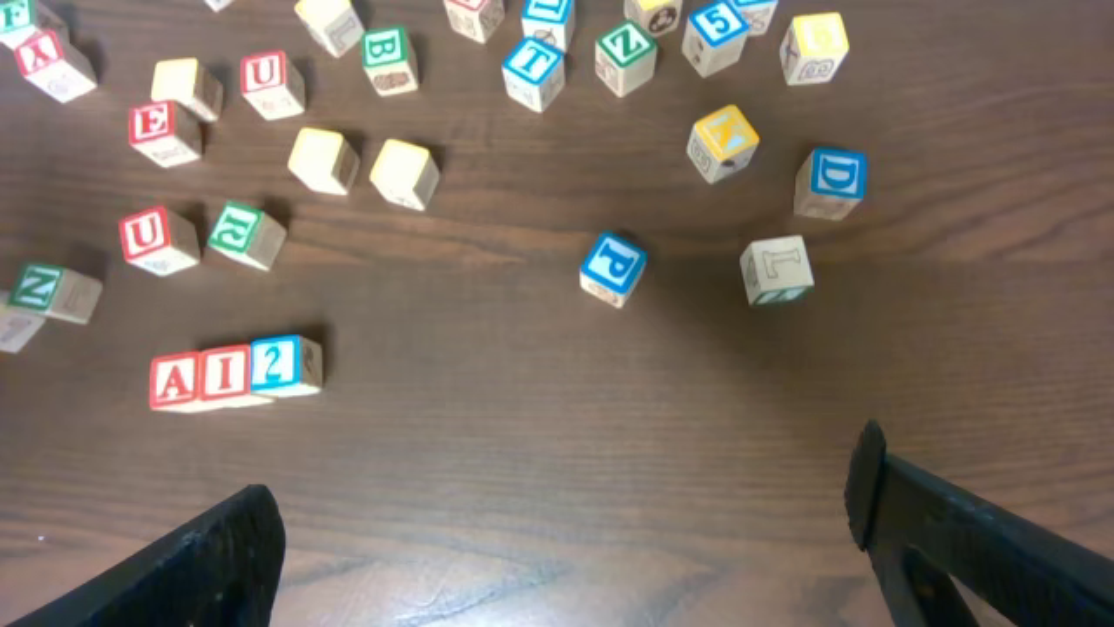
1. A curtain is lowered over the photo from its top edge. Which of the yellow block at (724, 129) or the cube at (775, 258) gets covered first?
the yellow block
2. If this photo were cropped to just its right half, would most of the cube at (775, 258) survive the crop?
yes
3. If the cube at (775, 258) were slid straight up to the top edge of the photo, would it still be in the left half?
no
